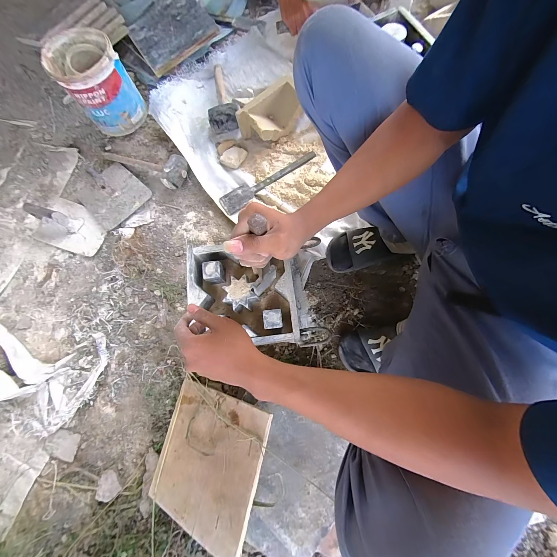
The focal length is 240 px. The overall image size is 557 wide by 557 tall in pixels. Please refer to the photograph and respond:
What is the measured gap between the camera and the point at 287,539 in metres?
0.458

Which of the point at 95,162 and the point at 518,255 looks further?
the point at 95,162

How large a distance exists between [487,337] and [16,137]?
53.58 inches

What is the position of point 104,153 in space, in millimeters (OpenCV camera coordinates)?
(-560, -402, 787)

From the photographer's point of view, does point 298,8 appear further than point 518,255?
Yes

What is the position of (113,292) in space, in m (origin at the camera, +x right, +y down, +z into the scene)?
(-0.448, 0.039, 0.664)

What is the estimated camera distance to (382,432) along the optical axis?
9.07 inches

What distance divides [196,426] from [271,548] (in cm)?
26.5

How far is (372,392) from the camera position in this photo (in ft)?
0.828

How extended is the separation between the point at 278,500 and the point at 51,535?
50.6 centimetres

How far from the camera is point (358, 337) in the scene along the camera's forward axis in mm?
594

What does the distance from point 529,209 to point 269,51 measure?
3.339ft

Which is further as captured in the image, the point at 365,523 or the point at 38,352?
the point at 38,352

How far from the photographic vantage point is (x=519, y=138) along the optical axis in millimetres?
209

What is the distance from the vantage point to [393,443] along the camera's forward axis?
22.6 cm

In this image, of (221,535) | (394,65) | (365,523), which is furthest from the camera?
(221,535)

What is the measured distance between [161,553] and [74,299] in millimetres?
625

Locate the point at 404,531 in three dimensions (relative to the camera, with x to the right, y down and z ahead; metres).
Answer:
(0.112, 0.224, 0.217)

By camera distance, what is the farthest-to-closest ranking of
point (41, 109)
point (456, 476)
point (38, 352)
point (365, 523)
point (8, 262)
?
point (41, 109)
point (8, 262)
point (38, 352)
point (365, 523)
point (456, 476)

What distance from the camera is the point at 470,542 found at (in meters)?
0.209

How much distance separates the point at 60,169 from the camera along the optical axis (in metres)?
0.772

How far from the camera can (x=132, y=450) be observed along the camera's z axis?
57.3 centimetres

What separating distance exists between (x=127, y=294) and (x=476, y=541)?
0.762 metres
